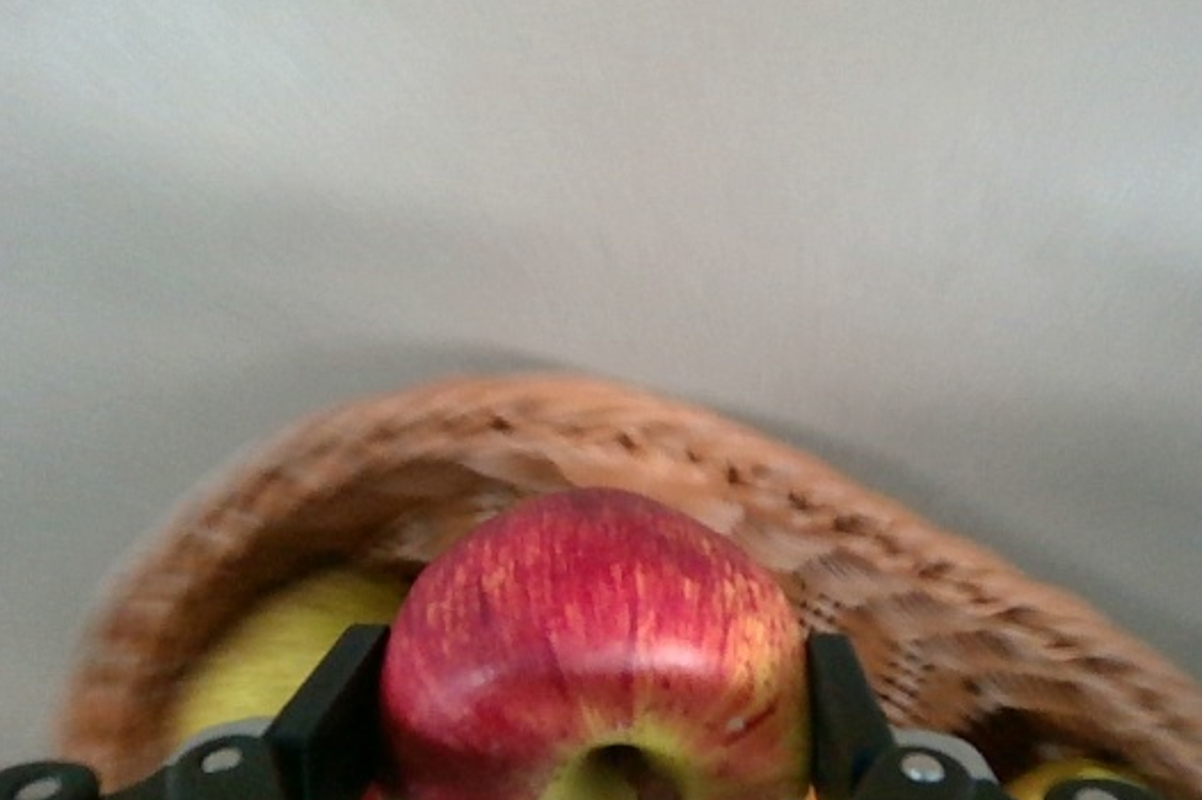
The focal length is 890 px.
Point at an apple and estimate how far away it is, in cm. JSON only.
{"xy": [597, 696], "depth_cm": 12.2}
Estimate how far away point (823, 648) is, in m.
0.147
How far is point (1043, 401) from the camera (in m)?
0.268
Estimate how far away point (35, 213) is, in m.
0.268
